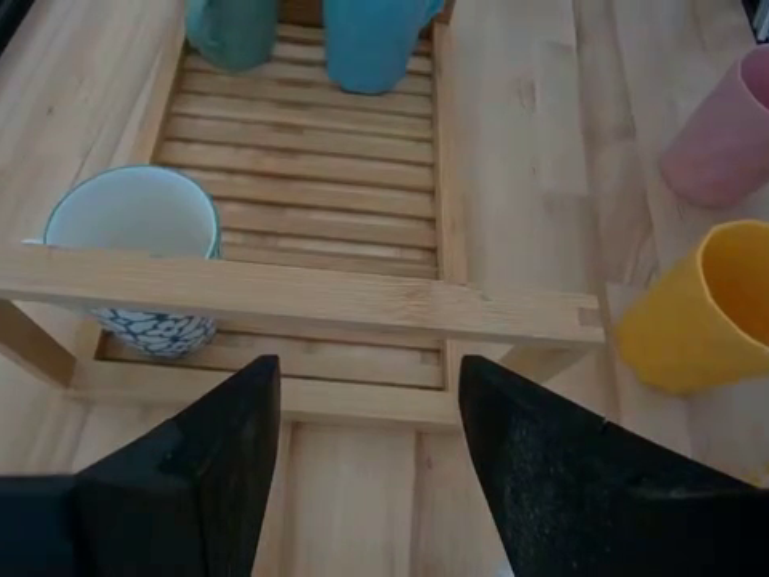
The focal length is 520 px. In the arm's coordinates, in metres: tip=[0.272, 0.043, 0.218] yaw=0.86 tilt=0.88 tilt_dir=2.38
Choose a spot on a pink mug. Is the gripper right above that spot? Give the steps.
Pink mug: pixel (761, 129)
Where the gripper would land: (331, 522)
Offset right in the image ~ 0.299 m
Offset up in the image ~ 0.243 m
Image right, in the arm's axes = (cos(yaw), sin(yaw)) = (cos(0.86), sin(0.86)) = (0.652, 0.758)
Image up, in the arm's axes = (-sin(yaw), cos(yaw)) = (-0.758, 0.652)
Move = offset right * image right + offset up * image up = 0.299 * (0.652, 0.758) + 0.243 * (-0.758, 0.652) = (0.011, 0.385) m
Target = tip + move = (0.272, 0.043) + (0.011, 0.385) = (0.283, 0.428) m
Length of the move = sqrt(0.011**2 + 0.385**2) = 0.385 m
Lined up (within 0.02 m)? 0.385 >= 0.02, so no
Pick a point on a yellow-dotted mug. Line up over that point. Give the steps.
Yellow-dotted mug: pixel (753, 306)
Where the gripper would land: (331, 522)
Offset right in the image ~ 0.275 m
Offset up in the image ~ 0.123 m
Image right, in the arm's axes = (cos(yaw), sin(yaw)) = (cos(0.86), sin(0.86)) = (0.652, 0.758)
Image up, in the arm's axes = (-sin(yaw), cos(yaw)) = (-0.758, 0.652)
Move = offset right * image right + offset up * image up = 0.275 * (0.652, 0.758) + 0.123 * (-0.758, 0.652) = (0.086, 0.289) m
Target = tip + move = (0.272, 0.043) + (0.086, 0.289) = (0.358, 0.332) m
Length of the move = sqrt(0.086**2 + 0.289**2) = 0.302 m
Lined up before moving (within 0.02 m)? 0.302 >= 0.02, so no
